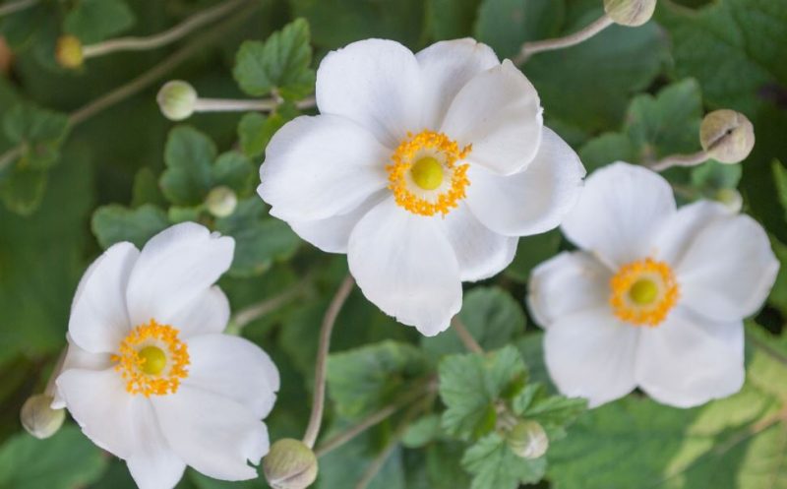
measured depth of the yellow stamen ring at (428, 173):
0.297m
the small round bud at (727, 136) depth:
0.293m
the point at (669, 13) vs the white flower at (421, 172) farther:
The point at (669, 13)
Euclidean distance the curved stem at (323, 360) to the yellow stamen ring at (428, 173):
0.051m
which farther the point at (135, 121) or the point at (697, 199):
The point at (135, 121)
the curved stem at (323, 360) z distance from camera:
0.314m
the white petal at (406, 267) distance to camera:
0.300m
d(the white petal at (406, 267), the small round bud at (727, 136)):
0.075m
